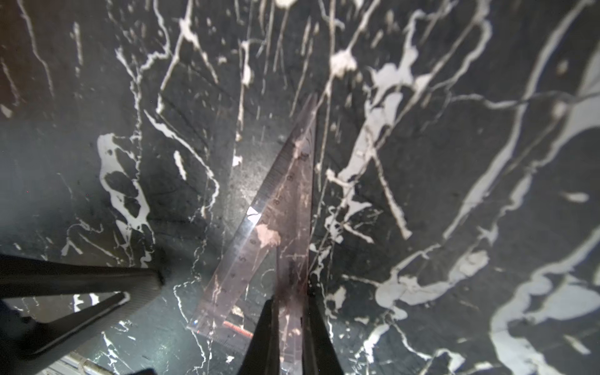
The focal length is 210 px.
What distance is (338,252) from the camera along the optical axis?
72 mm

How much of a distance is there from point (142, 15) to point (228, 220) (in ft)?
0.212

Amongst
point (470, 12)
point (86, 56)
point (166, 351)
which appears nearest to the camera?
point (470, 12)

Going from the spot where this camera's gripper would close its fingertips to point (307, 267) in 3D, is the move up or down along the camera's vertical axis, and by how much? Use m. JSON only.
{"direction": "up", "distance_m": 0.024}

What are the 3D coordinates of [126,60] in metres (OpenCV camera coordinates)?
(-0.052, -0.039, 0.067)

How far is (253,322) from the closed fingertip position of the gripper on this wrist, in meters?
0.021

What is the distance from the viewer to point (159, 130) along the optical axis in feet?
0.241

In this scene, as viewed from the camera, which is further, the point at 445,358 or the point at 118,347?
the point at 118,347

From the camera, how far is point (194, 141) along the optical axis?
0.234 ft

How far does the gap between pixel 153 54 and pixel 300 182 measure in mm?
58

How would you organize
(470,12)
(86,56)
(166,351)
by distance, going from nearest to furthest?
(470,12) < (86,56) < (166,351)

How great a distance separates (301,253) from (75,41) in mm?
100

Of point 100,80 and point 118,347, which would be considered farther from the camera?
point 118,347

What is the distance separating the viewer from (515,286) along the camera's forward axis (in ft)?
0.215

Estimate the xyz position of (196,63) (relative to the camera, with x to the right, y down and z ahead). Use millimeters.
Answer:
(-28, -35, 63)

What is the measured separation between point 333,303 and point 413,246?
35 millimetres

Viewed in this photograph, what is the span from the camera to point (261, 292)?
0.299 ft

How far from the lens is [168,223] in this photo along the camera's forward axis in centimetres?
8.8

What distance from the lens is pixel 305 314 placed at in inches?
3.24

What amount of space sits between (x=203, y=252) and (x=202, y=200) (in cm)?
2.4

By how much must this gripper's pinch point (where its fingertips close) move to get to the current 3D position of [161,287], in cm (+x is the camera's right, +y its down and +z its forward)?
(-6.5, -0.6, 0.9)

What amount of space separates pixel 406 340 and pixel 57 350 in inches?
5.45

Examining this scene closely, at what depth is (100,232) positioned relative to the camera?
10.2 cm

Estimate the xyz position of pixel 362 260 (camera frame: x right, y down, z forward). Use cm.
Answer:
(2.4, 2.2, 7.2)

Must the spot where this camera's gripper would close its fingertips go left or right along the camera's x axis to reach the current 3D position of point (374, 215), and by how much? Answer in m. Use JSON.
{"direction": "right", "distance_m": 0.026}

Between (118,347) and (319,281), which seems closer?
(319,281)

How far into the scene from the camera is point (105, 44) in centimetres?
6.6
